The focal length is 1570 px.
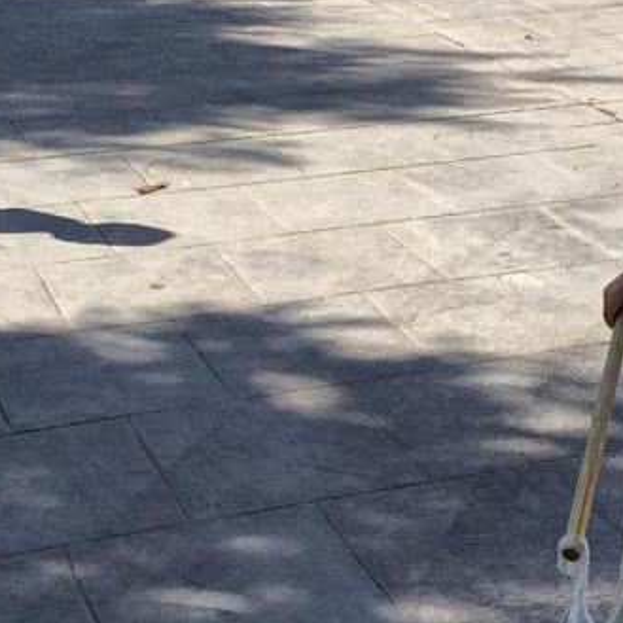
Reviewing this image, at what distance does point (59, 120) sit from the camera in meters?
6.46

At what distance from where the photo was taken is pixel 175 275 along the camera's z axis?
4.99 meters

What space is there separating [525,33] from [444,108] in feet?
4.39

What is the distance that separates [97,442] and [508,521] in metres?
1.04

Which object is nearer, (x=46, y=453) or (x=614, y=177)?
(x=46, y=453)

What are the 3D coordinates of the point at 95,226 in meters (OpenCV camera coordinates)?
(-0.74, -0.29, 5.37)

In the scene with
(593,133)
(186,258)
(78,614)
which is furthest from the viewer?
(593,133)

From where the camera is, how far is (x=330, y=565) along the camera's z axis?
140 inches

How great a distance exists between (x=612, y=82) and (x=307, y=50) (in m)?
1.44

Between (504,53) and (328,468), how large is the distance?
390cm

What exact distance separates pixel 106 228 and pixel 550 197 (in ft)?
5.20

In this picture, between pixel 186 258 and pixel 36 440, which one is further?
pixel 186 258

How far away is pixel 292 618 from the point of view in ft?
11.0

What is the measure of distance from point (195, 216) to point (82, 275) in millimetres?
619

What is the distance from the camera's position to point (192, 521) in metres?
3.69

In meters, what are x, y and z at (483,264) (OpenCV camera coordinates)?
(0.55, -0.15, 5.10)

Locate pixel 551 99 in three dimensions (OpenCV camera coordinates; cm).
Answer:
(103, -91, 672)

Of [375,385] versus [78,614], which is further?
[375,385]

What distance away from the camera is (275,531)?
366 centimetres

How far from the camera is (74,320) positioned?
467 cm

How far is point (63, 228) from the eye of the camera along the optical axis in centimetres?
534

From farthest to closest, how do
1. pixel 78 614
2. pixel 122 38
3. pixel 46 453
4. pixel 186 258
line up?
pixel 122 38 → pixel 186 258 → pixel 46 453 → pixel 78 614

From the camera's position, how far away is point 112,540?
3608mm
